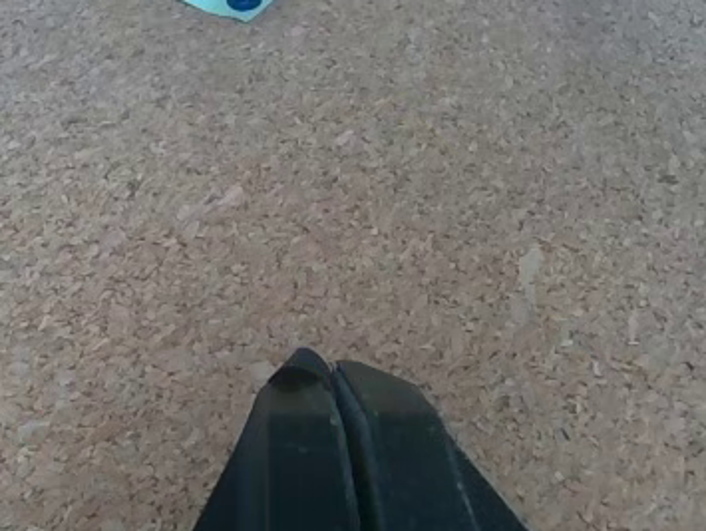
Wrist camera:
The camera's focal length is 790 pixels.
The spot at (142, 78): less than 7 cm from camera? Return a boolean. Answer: False
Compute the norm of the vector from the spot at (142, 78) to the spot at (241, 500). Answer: 0.106 m
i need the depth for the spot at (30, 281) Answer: 0.116 m
